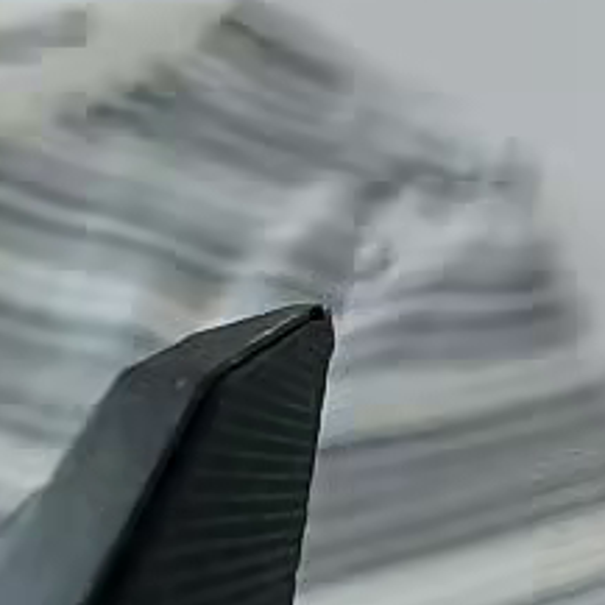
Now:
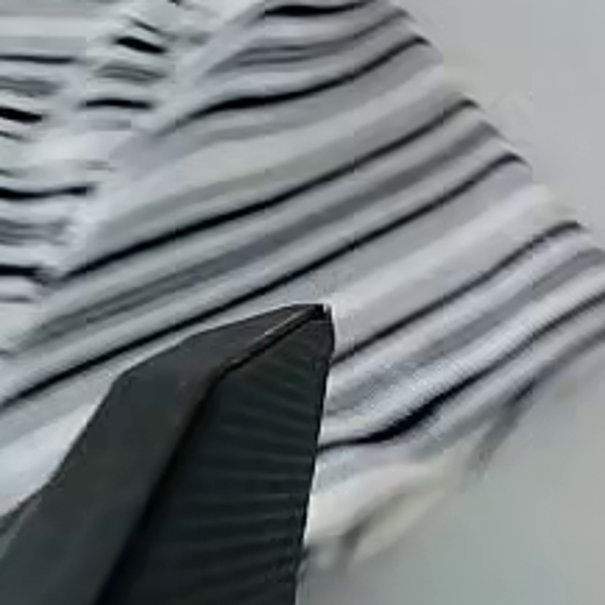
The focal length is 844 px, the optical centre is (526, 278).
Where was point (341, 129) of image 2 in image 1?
[506, 376]
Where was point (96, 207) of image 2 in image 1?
hidden
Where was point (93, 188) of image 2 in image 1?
hidden
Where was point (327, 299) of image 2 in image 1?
[487, 551]
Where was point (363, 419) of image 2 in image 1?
out of view
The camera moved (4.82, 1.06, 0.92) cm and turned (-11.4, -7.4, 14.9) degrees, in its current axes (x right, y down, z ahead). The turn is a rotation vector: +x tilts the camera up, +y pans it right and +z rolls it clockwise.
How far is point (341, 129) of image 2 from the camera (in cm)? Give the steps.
Same point in image 1: (506, 376)
Lens distortion: small
Without the rotation = (506, 376) rotated by (11.4, 7.4, -14.9) degrees = (619, 197)
Shift in x = 619 - 341 = 278 px
Pixels from centre = 619 - 526 = 93 px
Depth = (focal length * move right - pixels from centre * move ahead) / shift = (844 * 4.82 - 93 * 0.92) / 278 = (4068.08 - 85.56) / 278 = 3982.52 / 278 = 14.3 cm
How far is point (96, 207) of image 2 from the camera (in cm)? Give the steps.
Same point in image 1: hidden, so can't triangulate
Depth: about 13.7 cm
